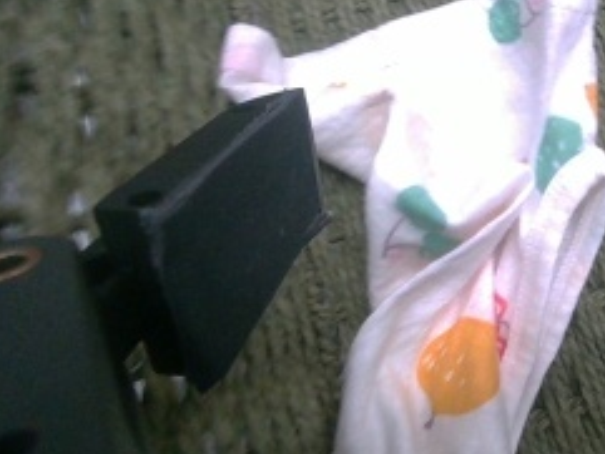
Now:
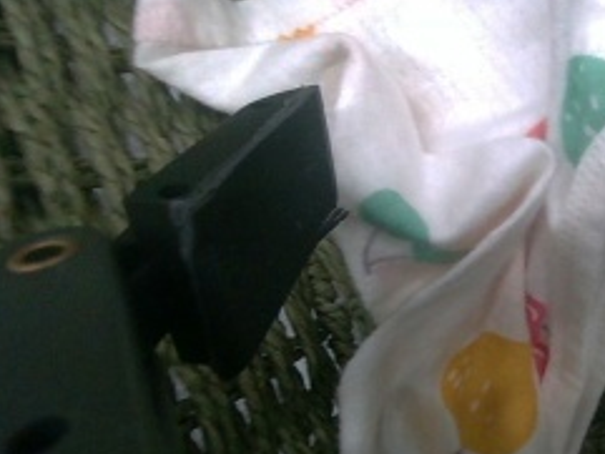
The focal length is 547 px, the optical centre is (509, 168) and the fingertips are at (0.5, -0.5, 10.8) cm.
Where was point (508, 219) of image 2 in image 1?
[496, 219]
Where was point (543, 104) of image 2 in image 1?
[521, 150]
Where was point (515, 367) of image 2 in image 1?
[483, 345]
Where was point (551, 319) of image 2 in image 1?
[510, 312]
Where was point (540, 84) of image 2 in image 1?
[518, 139]
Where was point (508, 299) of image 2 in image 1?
[481, 294]
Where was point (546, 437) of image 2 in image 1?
[502, 404]
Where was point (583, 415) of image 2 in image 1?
[530, 388]
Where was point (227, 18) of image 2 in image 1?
[280, 67]
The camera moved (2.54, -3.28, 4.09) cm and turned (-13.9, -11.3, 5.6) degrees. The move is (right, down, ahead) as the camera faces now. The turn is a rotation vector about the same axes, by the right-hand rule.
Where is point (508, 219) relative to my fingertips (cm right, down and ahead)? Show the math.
Match in image 1: (496, 219)
Lens distortion: small
Corrected for the turn = (496, 219) rotated by (13.9, 11.3, -5.6) degrees = (604, 81)
Disparity in y = 81 - 219 = -138 px
Pixels from centre = 81 - 168 = -87 px
Depth = (focal length · move down - pixels from centre · move ahead) / disparity = (547 · (-3.28) - (-87) · 4.09) / (-138) = (-1794.16 - (-355.83)) / (-138) = -1438.33 / (-138) = 10.4 cm
Right of the camera = (x - centre x) · depth / focal length = (508 - 509) · 10.4 / 547 = 0.0 cm
Down from the camera = (y - centre y) · depth / focal length = (219 - 168) · 10.4 / 547 = 1.0 cm
From the fingertips = (right, down, depth) - fingertips = (0.0, 1.0, 10.4) - (0.5, -0.5, 10.8) = (-0.5, 1.5, -0.4) cm
Between the fingers? maybe
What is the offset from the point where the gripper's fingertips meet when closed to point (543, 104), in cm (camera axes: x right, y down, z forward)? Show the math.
Match in image 1: (521, 150)
Lens distortion: small
Corrected for the turn = (521, 150) rotated by (13.9, 11.3, -5.6) degrees = (625, 4)
Disparity in y = 4 - 104 = -100 px
Pixels from centre = 4 - 168 = -164 px
Depth = (focal length · move down - pixels from centre · move ahead) / disparity = (547 · (-3.28) - (-164) · 4.09) / (-100) = (-1794.16 - (-670.76)) / (-100) = -1123.4 / (-100) = 11.2 cm
Right of the camera = (x - centre x) · depth / focal length = (543 - 509) · 11.2 / 547 = 0.7 cm
Down from the camera = (y - centre y) · depth / focal length = (104 - 168) · 11.2 / 547 = -1.3 cm
From the fingertips = (right, down, depth) - fingertips = (0.7, -1.3, 11.2) - (0.5, -0.5, 10.8) = (0.2, -0.8, 0.4) cm
Between the fingers? maybe
